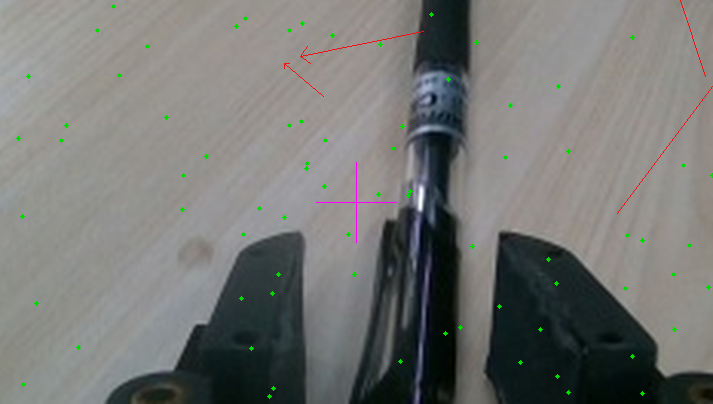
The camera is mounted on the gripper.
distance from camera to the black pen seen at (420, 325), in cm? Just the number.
10.8
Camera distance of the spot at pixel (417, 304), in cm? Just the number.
11.1
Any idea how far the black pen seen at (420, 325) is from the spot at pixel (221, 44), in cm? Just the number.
8.1
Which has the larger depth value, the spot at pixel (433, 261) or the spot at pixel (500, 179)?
spot at pixel (500, 179)
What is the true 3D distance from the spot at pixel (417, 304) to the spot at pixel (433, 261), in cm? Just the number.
0.9
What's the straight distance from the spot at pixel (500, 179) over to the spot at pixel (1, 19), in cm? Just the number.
11.5
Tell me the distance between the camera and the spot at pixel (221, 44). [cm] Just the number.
15.0
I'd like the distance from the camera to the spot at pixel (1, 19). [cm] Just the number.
14.8
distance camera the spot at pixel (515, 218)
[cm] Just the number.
13.2
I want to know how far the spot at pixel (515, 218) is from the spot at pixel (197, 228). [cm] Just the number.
6.1
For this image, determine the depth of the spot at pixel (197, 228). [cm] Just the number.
12.3
